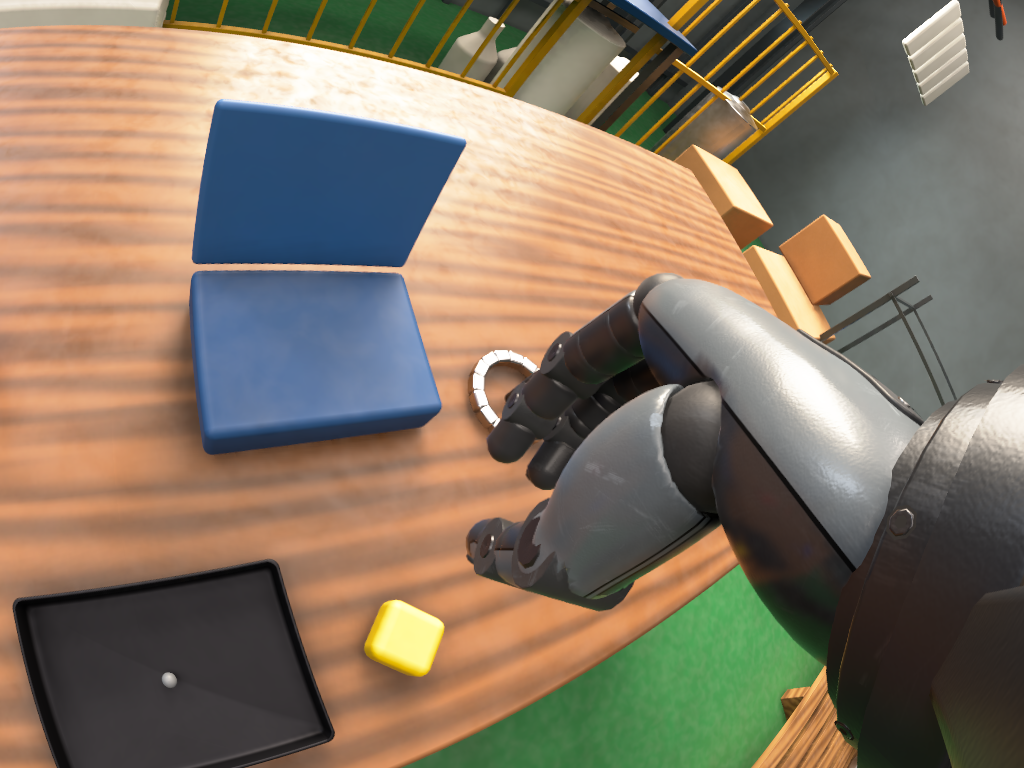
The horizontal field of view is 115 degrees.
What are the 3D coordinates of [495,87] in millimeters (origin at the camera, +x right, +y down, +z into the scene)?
(-81, -1453, 2214)

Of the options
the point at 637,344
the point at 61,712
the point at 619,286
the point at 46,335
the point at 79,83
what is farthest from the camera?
the point at 619,286

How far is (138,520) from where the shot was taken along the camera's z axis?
31.6 centimetres

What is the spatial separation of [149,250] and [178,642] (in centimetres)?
36.5

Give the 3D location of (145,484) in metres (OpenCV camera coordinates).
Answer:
(-0.294, 0.081, 0.331)

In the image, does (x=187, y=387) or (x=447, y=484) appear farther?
(x=447, y=484)

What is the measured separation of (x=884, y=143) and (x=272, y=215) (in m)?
5.073

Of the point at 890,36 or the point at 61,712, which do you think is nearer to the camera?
the point at 61,712

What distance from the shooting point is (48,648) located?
0.226 metres

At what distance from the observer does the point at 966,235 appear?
294.6 centimetres

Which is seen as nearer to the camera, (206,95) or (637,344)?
(637,344)

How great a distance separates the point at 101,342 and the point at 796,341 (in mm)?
495

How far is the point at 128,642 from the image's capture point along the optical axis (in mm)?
269

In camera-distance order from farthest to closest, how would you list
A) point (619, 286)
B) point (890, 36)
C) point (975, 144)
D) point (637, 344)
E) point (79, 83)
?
1. point (890, 36)
2. point (975, 144)
3. point (619, 286)
4. point (79, 83)
5. point (637, 344)

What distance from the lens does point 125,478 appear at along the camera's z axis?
1.059 ft

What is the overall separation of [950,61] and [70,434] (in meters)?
4.607

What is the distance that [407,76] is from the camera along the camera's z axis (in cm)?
79.5

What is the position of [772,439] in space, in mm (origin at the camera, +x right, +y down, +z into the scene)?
(37, 8, 65)

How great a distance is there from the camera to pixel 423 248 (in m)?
0.622

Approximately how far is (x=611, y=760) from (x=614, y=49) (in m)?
2.970

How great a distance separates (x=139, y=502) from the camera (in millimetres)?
323

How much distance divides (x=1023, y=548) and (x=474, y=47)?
287.8cm

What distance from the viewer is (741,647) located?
6.135 feet
